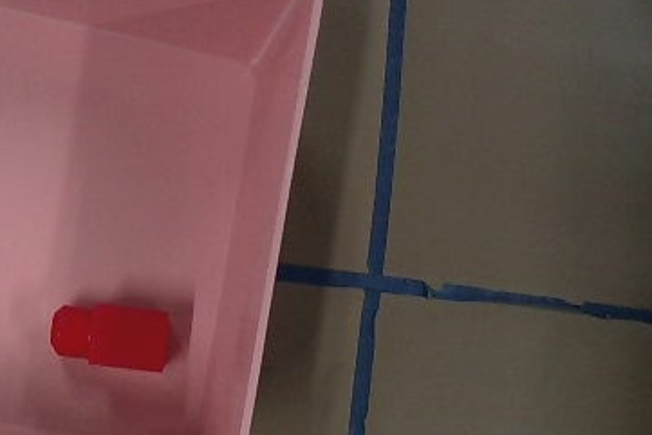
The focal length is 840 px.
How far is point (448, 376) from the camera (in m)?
0.491
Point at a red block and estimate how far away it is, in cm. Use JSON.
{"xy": [129, 338], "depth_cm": 43.3}
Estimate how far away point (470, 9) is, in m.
0.488
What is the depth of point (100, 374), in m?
0.461
